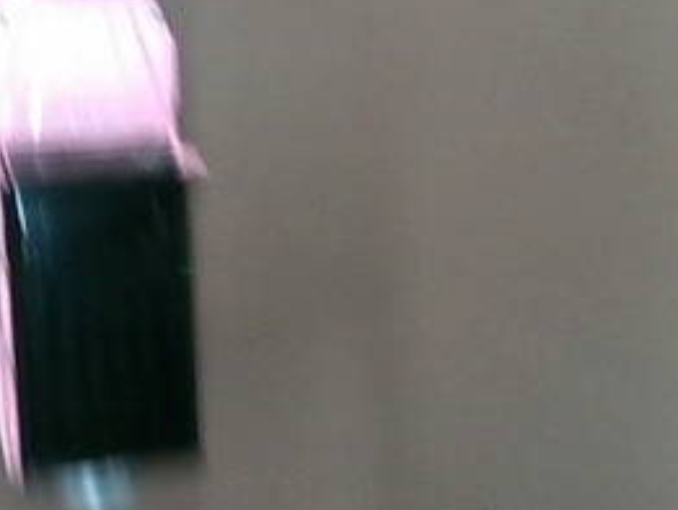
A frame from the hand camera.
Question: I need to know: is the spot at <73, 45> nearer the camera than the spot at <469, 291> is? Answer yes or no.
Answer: Yes.

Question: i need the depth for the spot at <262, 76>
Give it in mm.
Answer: 282mm.

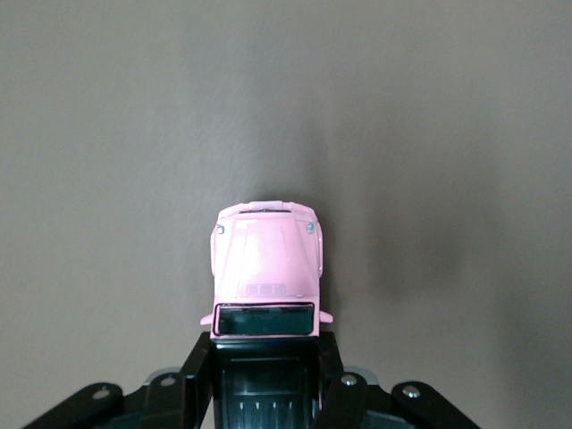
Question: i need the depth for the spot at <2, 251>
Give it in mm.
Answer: 196mm.

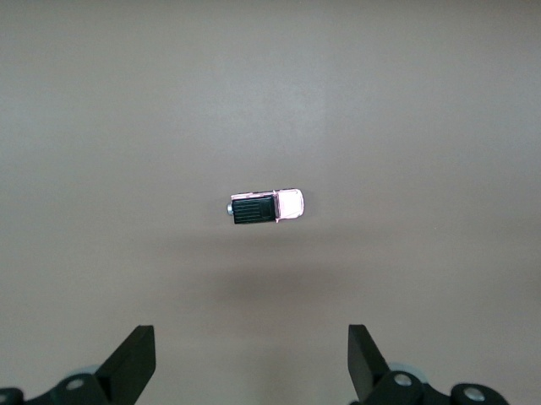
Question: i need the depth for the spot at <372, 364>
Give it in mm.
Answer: 115mm.

